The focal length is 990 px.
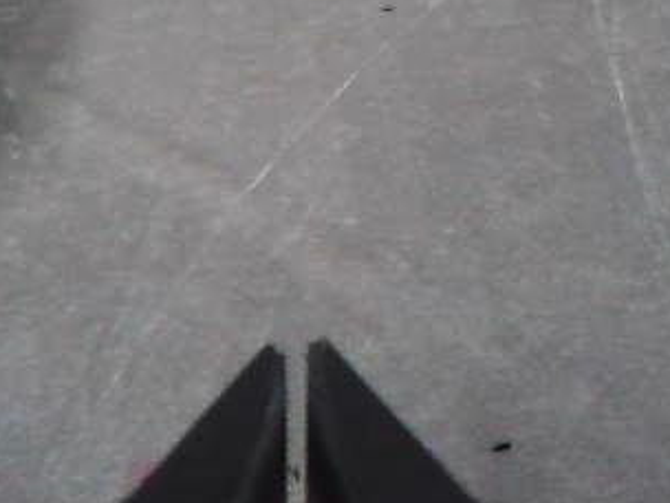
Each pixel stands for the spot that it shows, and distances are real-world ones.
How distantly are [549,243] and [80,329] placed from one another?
147 millimetres

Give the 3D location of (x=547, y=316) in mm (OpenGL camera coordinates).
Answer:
(61, -18, -294)

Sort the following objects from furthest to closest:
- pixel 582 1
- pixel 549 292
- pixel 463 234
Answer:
pixel 582 1, pixel 463 234, pixel 549 292

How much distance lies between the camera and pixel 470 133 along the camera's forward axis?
36.6 cm

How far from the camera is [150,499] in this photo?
8.7 centimetres

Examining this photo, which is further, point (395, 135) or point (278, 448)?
point (395, 135)

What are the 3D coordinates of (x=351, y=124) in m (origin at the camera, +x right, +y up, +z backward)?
(0.006, 0.048, -0.375)

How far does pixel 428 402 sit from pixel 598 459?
44 millimetres

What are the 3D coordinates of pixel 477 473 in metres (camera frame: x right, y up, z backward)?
(0.035, -0.054, -0.255)

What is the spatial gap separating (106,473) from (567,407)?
0.120 m

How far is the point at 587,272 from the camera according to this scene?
12.07 inches

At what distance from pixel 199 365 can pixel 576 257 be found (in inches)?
4.71

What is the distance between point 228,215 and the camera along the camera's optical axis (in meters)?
0.337

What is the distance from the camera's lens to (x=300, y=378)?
0.282 meters

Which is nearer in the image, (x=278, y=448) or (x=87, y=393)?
(x=278, y=448)

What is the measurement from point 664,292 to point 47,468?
18.0 cm

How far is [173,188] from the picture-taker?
35.1 centimetres

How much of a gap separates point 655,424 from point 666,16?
223 mm

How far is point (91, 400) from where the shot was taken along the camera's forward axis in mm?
279

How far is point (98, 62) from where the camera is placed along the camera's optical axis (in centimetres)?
42.3

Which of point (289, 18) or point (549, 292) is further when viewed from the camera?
point (289, 18)

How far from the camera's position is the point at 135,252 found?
0.325 m

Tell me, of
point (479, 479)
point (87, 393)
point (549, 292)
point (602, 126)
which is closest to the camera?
point (479, 479)
